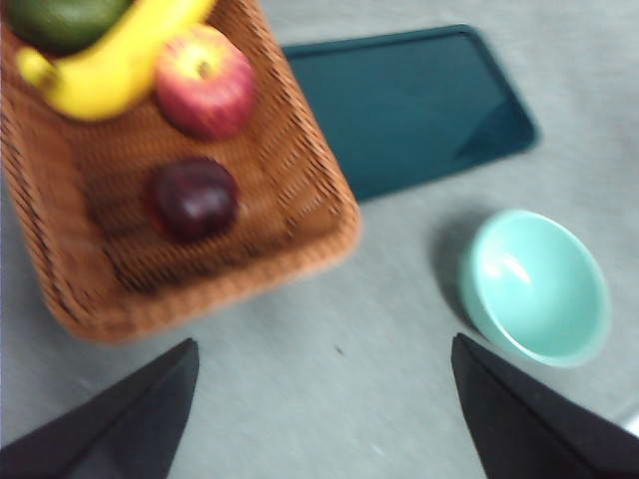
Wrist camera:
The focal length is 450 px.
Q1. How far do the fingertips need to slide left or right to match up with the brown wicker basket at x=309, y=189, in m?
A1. left 0.014 metres

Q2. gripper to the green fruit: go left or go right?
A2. left

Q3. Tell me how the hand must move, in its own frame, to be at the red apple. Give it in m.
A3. left 0.083 metres, then up 0.063 metres, then forward 0.217 metres

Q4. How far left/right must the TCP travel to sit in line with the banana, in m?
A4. left 0.148 metres

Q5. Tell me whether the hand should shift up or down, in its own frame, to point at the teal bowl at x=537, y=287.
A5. down

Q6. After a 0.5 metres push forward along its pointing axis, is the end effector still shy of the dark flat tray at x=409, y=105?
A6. no

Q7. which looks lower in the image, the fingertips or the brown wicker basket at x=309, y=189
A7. the fingertips

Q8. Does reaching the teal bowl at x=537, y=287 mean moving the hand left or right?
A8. right

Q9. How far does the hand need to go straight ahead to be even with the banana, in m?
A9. about 0.228 metres

